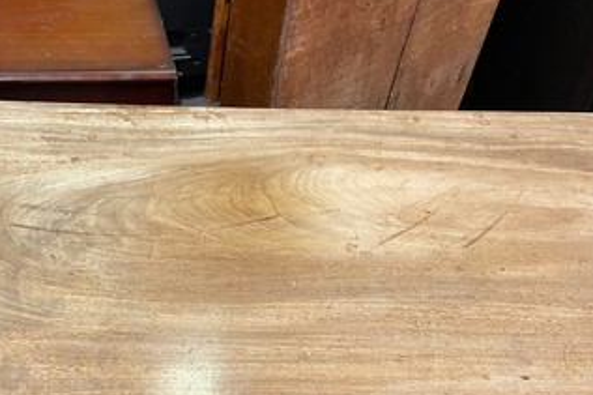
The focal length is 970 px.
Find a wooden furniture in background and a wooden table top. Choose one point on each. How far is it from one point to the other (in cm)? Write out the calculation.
Wooden furniture in background: at (352, 32), depth ≈ 180.6 cm
Wooden table top: at (60, 23), depth ≈ 172.3 cm
Offset in the image plane ≈ 53.3 cm
Depth offset = 180.6 − 172.3 = 8.3 cm
Distance = √(offset in the image plane² + depth offset²) = √(53.3² + 8.3²) = 53.9 cm
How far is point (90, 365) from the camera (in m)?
1.042
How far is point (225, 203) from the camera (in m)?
1.218
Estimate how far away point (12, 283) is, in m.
1.108
